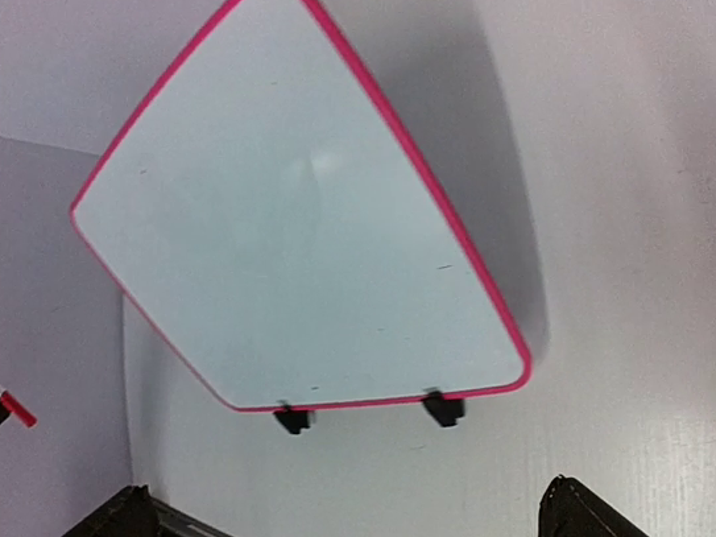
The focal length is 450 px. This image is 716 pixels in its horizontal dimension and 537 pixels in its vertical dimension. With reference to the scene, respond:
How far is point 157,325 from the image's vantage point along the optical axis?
0.436m

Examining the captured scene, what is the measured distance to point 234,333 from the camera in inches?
14.78

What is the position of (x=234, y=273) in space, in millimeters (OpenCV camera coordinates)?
(-91, 4, 325)

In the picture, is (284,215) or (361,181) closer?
(361,181)

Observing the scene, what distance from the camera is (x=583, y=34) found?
277mm

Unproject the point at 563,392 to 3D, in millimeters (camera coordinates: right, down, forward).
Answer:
(136, 81, 271)

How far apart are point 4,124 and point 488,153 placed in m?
0.950

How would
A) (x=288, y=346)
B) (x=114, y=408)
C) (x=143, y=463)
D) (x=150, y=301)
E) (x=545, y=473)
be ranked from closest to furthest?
(x=545, y=473) → (x=288, y=346) → (x=150, y=301) → (x=143, y=463) → (x=114, y=408)

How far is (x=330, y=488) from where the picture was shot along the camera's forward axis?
1.342 ft

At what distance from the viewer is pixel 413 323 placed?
278mm

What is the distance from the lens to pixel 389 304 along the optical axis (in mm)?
277

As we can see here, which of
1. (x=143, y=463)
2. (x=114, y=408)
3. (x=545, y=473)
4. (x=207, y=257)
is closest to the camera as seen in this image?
(x=545, y=473)

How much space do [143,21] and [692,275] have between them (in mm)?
744

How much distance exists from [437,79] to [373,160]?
0.196m

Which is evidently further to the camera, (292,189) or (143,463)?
(143,463)

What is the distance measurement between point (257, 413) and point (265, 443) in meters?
0.037

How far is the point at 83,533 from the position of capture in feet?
0.214

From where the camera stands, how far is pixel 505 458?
294 millimetres

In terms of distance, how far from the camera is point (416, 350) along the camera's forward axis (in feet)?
0.957

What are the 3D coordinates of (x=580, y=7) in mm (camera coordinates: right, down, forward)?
(169, -200, 278)

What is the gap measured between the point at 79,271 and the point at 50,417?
1.027 ft

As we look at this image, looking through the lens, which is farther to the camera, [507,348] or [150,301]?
[150,301]

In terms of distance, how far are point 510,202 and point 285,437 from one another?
0.332 m
